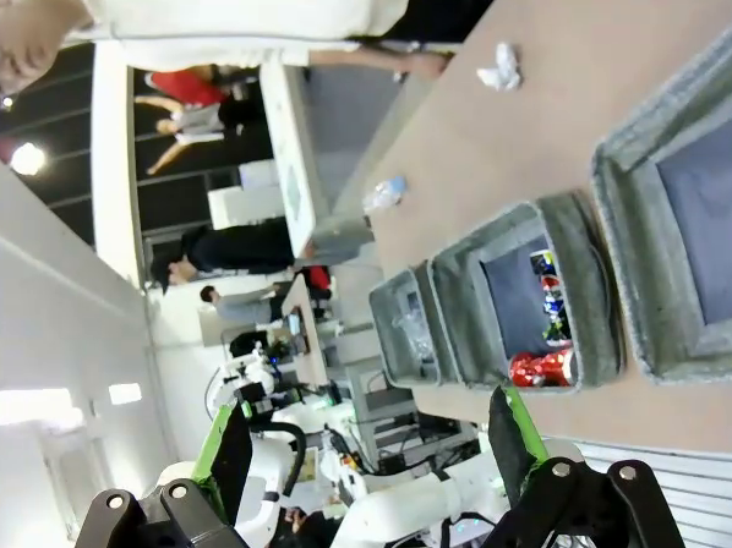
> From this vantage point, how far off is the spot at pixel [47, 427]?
2278 millimetres from the camera.
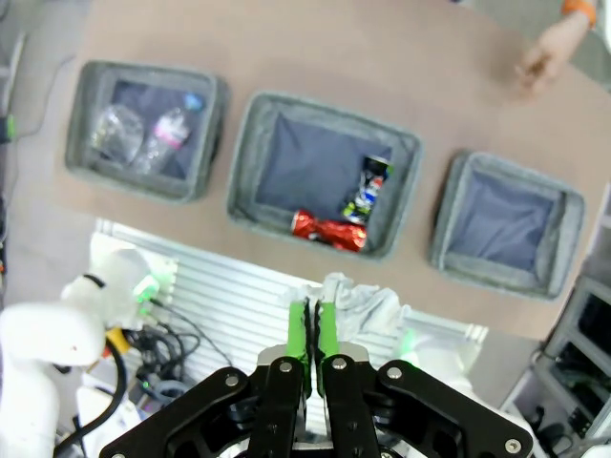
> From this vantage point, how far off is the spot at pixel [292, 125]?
581 millimetres from the camera.
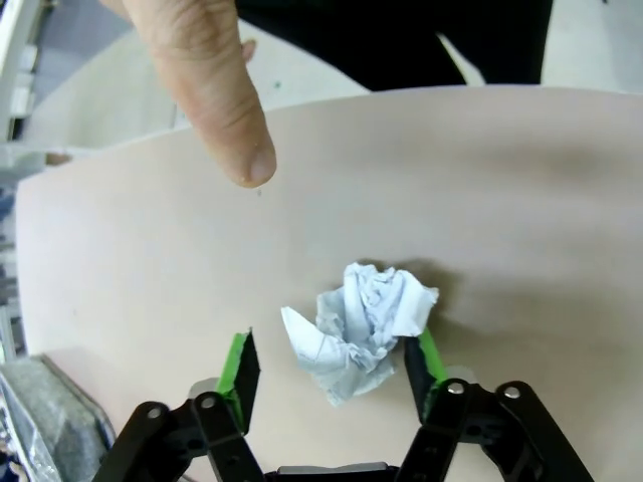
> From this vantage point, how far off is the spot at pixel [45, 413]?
304 millimetres from the camera.
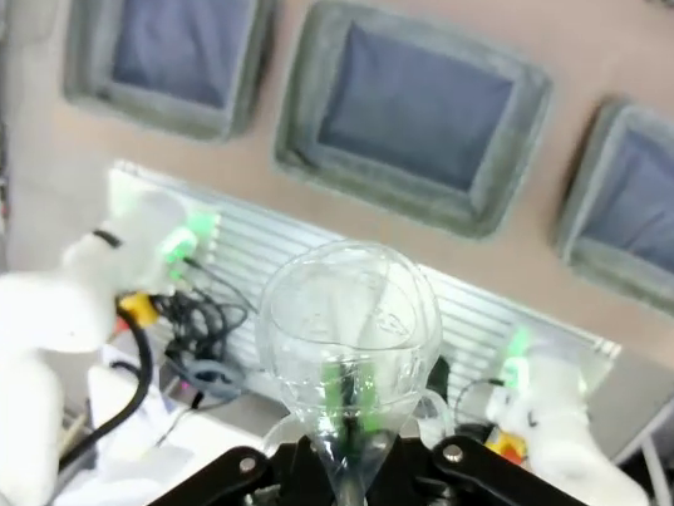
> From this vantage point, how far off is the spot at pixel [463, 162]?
555 millimetres from the camera.
